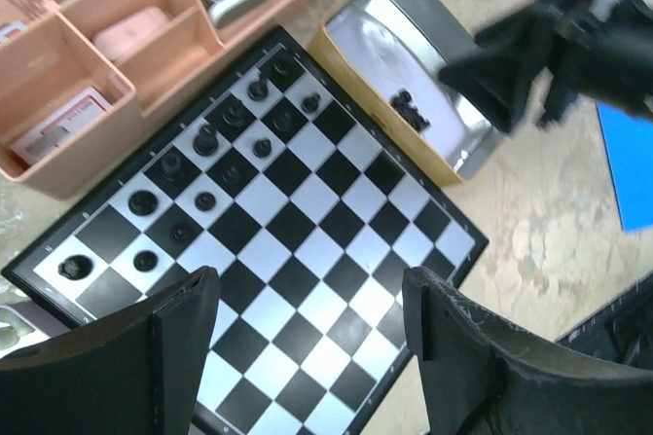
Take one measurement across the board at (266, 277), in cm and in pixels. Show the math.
Actual span ≈ 27.9 cm
Edge pixels: (140, 148), (383, 397)
Span in pixels = √((383 - 140)² + (397 - 148)²) = 348 px
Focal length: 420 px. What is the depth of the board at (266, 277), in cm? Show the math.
Distance = focal length · actual span / span in pixels = 420 · 27.9 / 348 = 33.7 cm
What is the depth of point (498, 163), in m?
0.44
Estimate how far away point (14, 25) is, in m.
0.29
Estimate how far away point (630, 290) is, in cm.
48.9
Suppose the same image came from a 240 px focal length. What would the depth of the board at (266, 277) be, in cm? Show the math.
Distance = focal length · actual span / span in pixels = 240 · 27.9 / 348 = 19.2 cm
